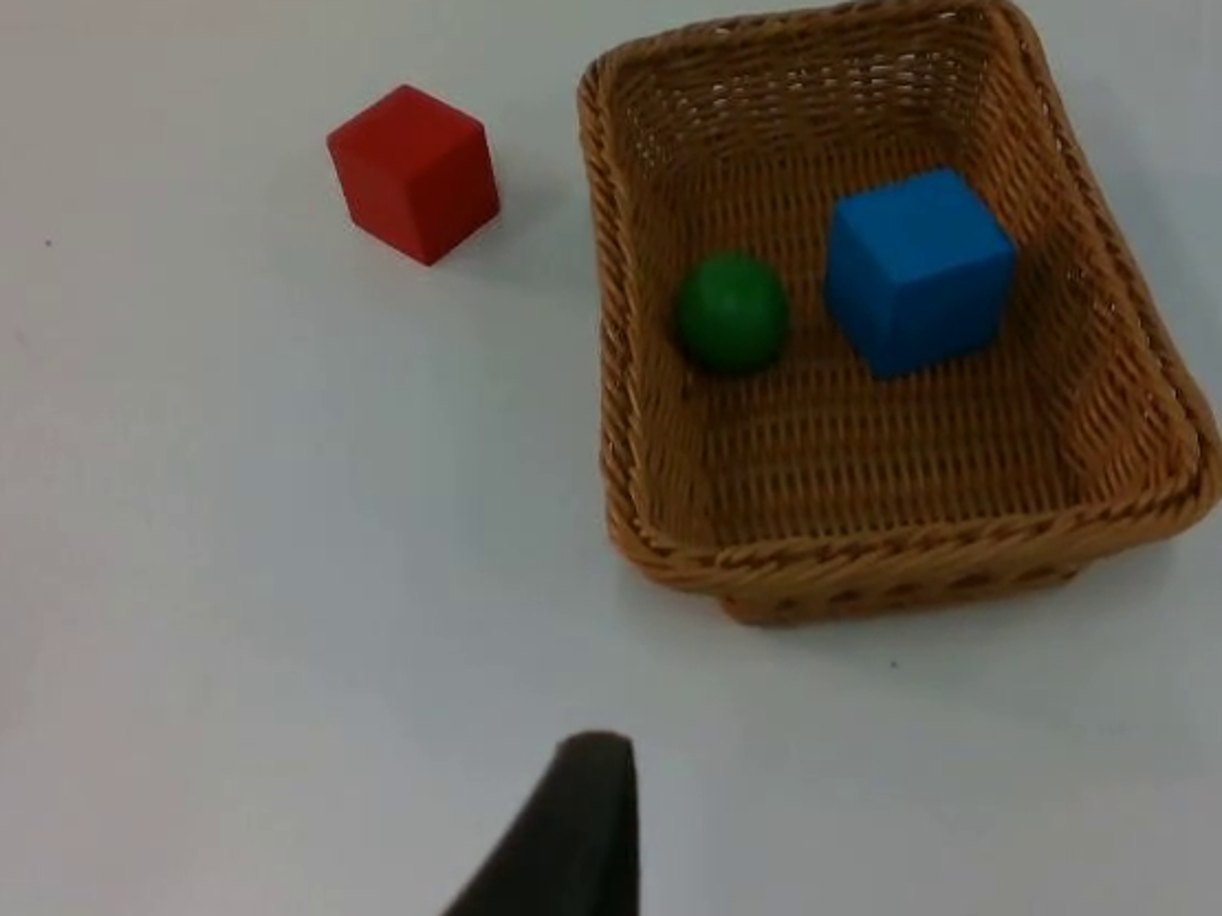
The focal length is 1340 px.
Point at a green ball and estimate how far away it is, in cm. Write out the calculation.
Location: (729, 313)
Opposite edges: (732, 252), (732, 375)
Span in the image = 375 - 252 = 123 px
Real span ≈ 4.6 cm
Depth = focal length · real span / span in the image = 1340 · 4.6 / 123 = 50.1 cm
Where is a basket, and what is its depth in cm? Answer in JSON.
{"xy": [655, 536], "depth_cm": 40.2}
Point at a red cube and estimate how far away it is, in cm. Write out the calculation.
Location: (415, 170)
Opposite edges: (372, 106), (463, 238)
Span in the image = √((463 - 372)² + (238 - 106)²) = 160 px
Real span ≈ 6.6 cm
Depth = focal length · real span / span in the image = 1340 · 6.6 / 160 = 55.3 cm
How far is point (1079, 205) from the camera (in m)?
0.493
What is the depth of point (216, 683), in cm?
45.1
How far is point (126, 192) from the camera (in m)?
0.624
